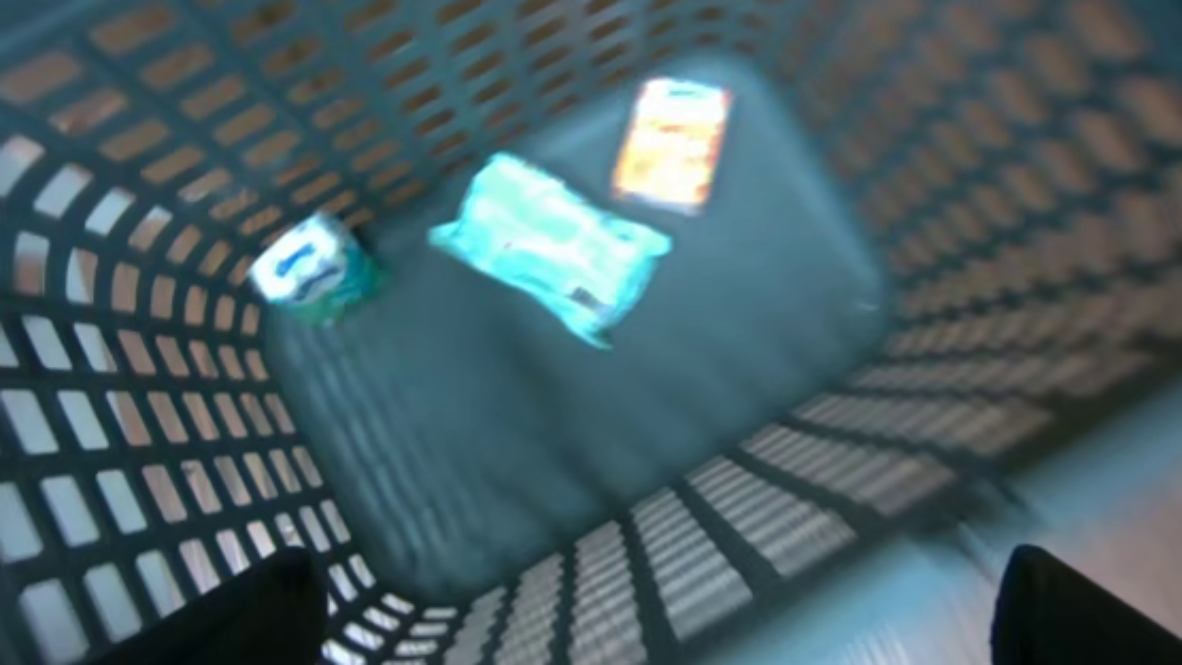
Determine whether the green packet at (534, 236) is narrower than 0.1 meters.
a: Yes b: No
-> a: Yes
Now find how far the orange packet at (670, 147) is from the green packet at (534, 236).
a: 0.100 meters b: 0.060 meters
-> a: 0.100 meters
What's the grasp width for the orange packet at (670, 147)?
a: 0.030 meters b: 0.056 meters
-> b: 0.056 meters
Tell me the distance from the viewpoint to the green packet at (534, 236).
a: 0.410 meters b: 0.196 meters
-> a: 0.410 meters
The orange packet at (670, 147) — real length?
a: 0.081 meters b: 0.142 meters
-> a: 0.081 meters
